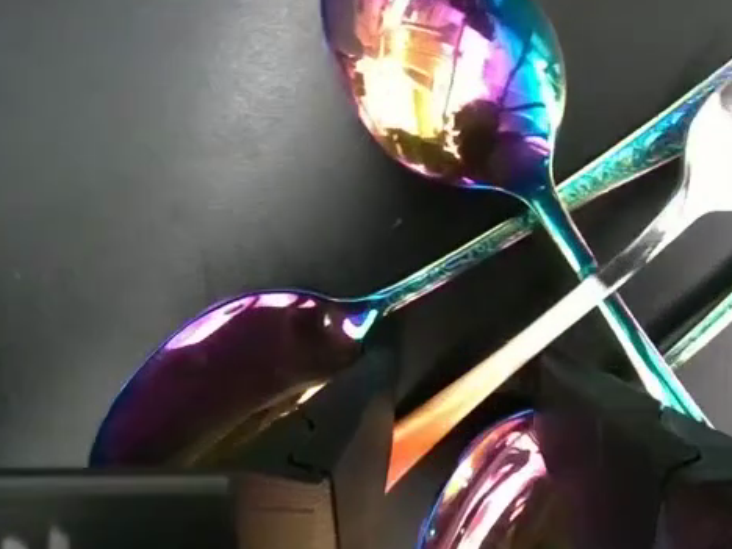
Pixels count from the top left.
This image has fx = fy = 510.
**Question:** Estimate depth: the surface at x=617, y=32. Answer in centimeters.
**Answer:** 9.6 centimeters or so.

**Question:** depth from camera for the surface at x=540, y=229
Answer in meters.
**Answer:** Around 0.099 meters.

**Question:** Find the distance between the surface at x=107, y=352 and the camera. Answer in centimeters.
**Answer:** 11.4 centimeters, roughly.

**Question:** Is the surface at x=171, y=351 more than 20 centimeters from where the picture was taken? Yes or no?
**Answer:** no

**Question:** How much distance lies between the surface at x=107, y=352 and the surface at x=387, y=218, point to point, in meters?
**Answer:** Somewhere around 0.067 meters.

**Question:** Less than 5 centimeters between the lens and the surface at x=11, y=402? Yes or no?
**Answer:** no

